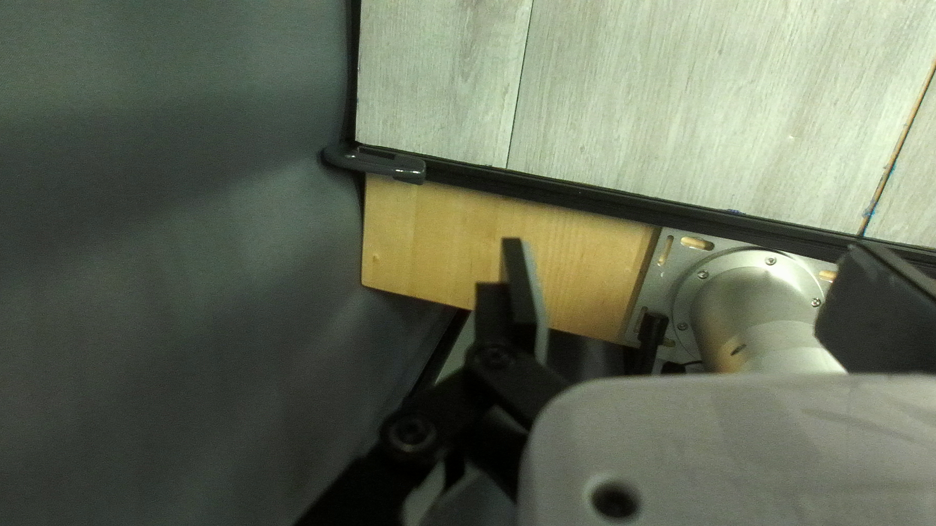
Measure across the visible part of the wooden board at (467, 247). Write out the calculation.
Real size ≈ 28.8 cm
Endpoints: (364, 224), (637, 285)
Apparent size = √((637 - 364)² + (285 - 224)²) = 280 px
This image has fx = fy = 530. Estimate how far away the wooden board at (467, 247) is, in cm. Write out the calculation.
Distance = focal length × real size / apparent size = 530 × 28.8 / 280 = 54.5 cm
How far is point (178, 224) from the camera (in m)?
0.36
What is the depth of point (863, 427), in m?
0.07
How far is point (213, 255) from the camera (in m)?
0.39
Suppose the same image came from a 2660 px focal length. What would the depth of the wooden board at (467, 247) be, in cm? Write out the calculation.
Distance = focal length × real size / apparent size = 2660 × 28.8 / 280 = 273.6 cm
